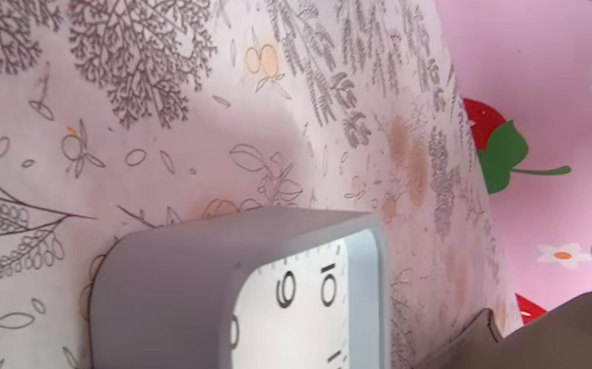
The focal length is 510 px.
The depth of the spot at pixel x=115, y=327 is 11.3 centimeters.
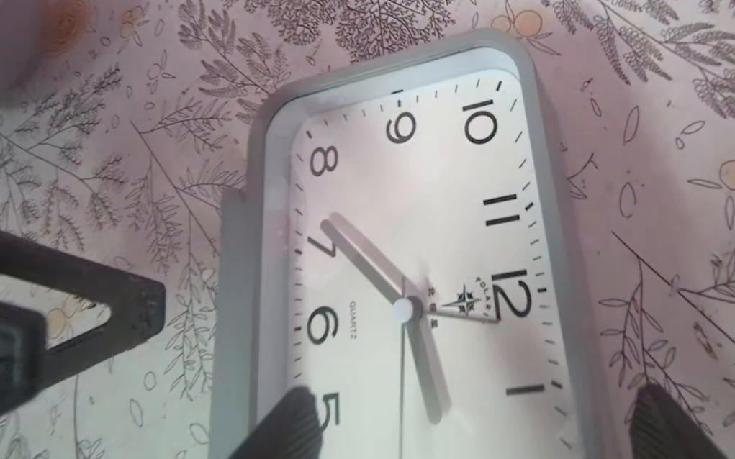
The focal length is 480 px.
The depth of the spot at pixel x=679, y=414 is 8.0 centimeters.
